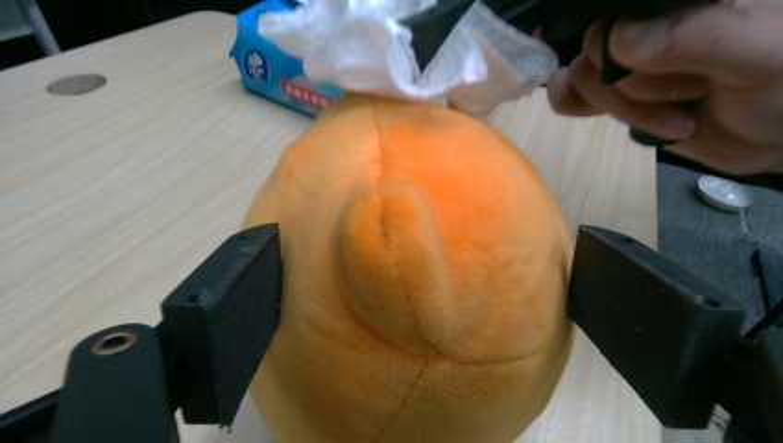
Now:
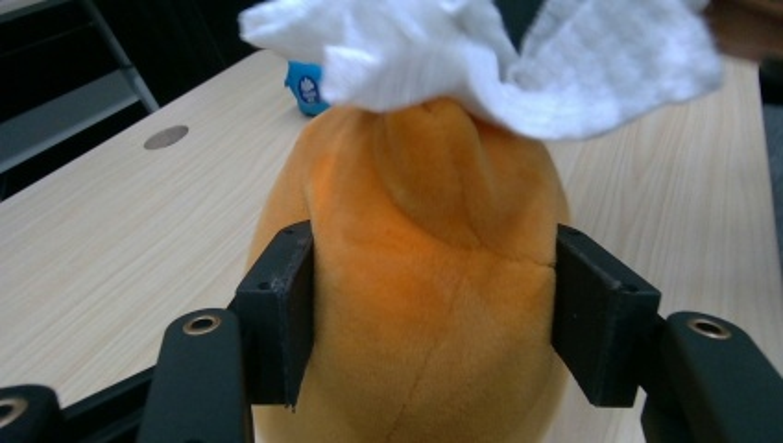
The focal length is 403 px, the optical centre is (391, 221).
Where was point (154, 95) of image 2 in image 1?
[54, 33]
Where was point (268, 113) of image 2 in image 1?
[205, 81]
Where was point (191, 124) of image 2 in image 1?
[110, 75]
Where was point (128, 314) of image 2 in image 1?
[10, 281]
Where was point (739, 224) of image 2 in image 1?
hidden
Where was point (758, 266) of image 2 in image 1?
hidden
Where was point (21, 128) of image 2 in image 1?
out of view
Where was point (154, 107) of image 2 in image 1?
[54, 48]
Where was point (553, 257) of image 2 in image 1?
moved
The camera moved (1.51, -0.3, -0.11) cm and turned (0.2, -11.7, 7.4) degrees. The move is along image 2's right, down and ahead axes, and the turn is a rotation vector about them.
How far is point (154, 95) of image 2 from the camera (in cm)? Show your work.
In image 1: (54, 33)
Lens distortion: small
Corrected for the turn = (54, 33) rotated by (-0.2, 11.7, -7.4) degrees = (158, 94)
Shift in x = 158 - 154 = 4 px, too small to triangulate
Estimated depth ≈ 179.4 cm
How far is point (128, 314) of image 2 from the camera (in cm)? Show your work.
In image 1: (10, 281)
Lens distortion: small
Corrected for the turn = (10, 281) rotated by (-0.2, 11.7, -7.4) degrees = (151, 310)
Shift in x = 151 - 128 = 23 px
Pixels from centre = 151 - 391 = -240 px
Depth = (focal length × move right - pixels from centre × move ahead) / shift = (403 × 1.51 - (-240) × (-0.11)) / 23 = (608.53 - 26.4) / 23 = 582.13 / 23 = 25.3 cm
